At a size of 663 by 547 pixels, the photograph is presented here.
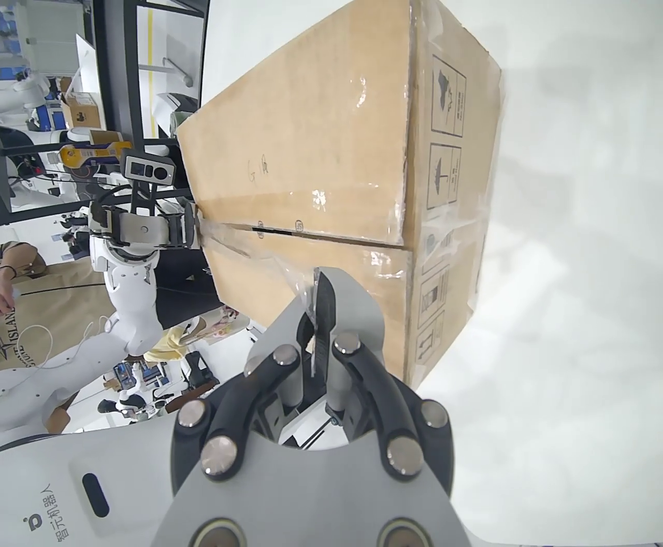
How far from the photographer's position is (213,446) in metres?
0.057

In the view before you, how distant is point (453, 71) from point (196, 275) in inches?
42.80

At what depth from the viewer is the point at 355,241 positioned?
0.521 ft

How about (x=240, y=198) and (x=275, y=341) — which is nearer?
(x=275, y=341)

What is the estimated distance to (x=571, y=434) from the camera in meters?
0.243

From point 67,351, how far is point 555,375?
2.616 feet

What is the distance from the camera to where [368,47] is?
11.5 cm

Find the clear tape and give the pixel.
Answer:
(298, 276)

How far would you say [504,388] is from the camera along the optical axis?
0.928ft

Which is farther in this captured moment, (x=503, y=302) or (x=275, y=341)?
(x=503, y=302)

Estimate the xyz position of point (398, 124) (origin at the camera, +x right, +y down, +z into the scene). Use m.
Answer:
(0.034, -0.068, 0.116)

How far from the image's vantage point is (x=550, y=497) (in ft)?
0.898

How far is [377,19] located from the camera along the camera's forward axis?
0.106 metres

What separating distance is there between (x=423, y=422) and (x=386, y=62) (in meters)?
0.145

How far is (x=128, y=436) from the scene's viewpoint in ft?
1.356

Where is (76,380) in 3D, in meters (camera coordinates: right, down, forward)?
(-0.504, 0.225, 0.469)

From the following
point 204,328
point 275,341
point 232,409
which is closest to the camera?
point 232,409

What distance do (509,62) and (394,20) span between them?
17.0cm
